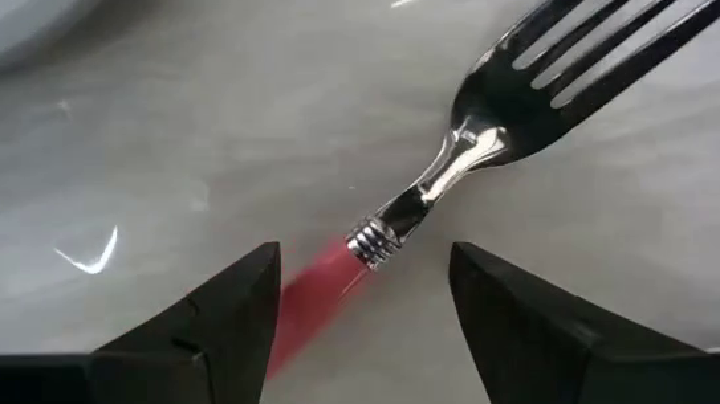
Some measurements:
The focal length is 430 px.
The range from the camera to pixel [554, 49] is 97 mm.
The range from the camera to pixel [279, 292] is 100 mm.
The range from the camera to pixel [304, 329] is 109 mm.
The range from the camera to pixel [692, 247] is 108 mm.
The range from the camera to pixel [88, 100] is 114 mm.
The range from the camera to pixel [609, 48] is 96 mm.
